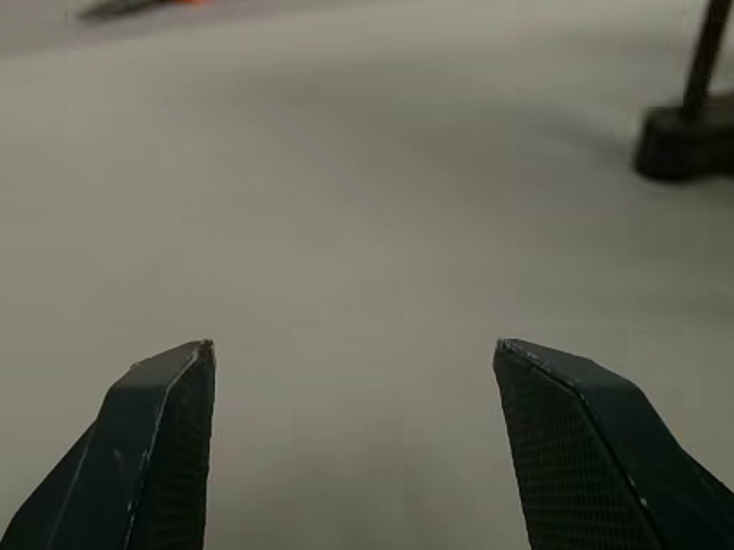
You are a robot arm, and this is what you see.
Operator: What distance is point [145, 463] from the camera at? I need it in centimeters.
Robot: Around 6.5cm.
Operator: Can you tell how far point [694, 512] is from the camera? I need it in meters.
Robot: Roughly 0.065m from the viewpoint.
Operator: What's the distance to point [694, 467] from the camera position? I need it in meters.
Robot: I'd estimate 0.071m.
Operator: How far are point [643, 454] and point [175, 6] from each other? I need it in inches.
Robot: About 18.9in apart.
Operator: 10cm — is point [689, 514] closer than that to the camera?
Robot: Yes.
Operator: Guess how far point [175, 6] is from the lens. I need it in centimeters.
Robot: Estimated at 47.4cm.
